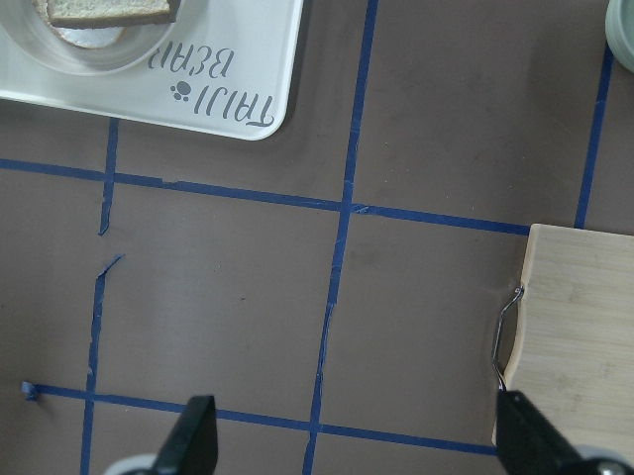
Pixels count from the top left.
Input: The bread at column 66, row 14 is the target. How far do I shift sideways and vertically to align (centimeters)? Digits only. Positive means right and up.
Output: [-23, +23]
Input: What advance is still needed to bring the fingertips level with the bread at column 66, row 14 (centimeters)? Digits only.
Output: 27
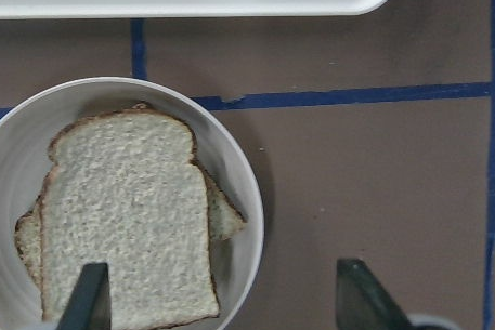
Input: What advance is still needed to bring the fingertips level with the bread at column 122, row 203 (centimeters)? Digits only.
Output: 15
